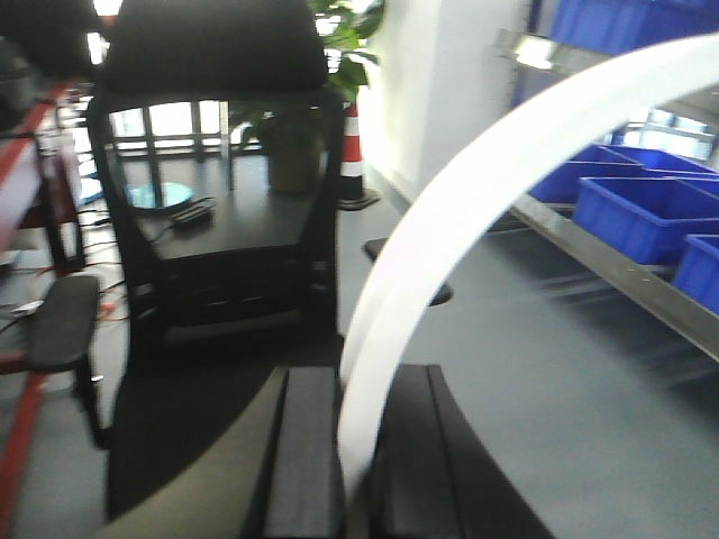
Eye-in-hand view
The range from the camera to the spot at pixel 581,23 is 1676 millimetres.
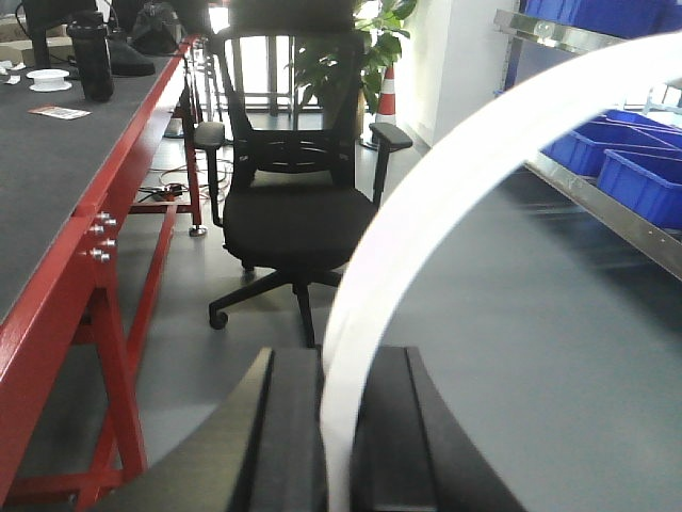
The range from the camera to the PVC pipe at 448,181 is 83 millimetres.
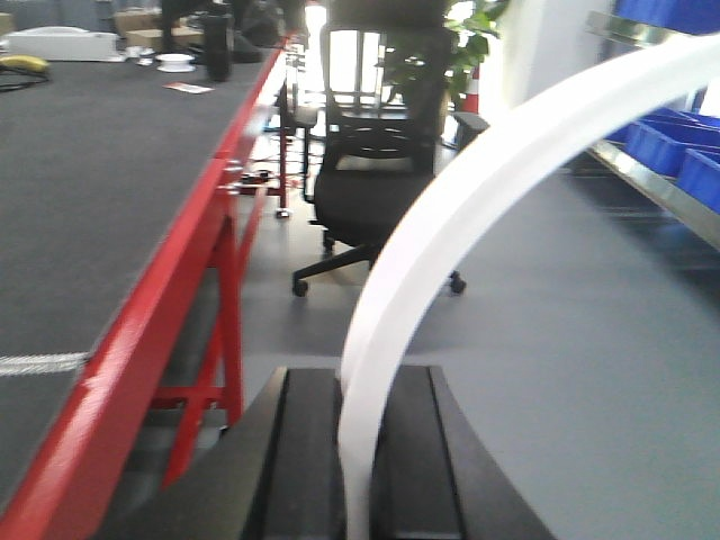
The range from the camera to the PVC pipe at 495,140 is 88 millimetres.
